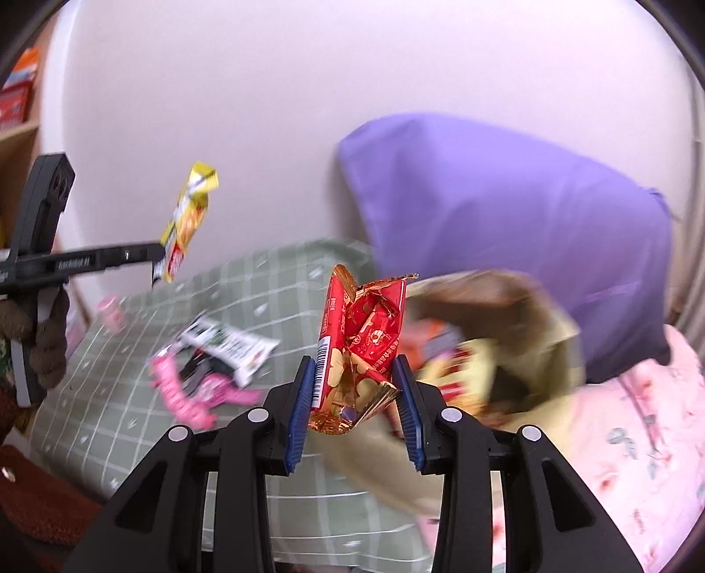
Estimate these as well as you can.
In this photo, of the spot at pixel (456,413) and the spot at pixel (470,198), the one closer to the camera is the spot at pixel (456,413).
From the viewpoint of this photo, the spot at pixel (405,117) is 330 millimeters away.
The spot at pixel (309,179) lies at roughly 400 millimeters from the camera.
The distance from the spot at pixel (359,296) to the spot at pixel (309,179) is 332 millimeters.
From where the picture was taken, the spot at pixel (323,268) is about 436 millimeters away.
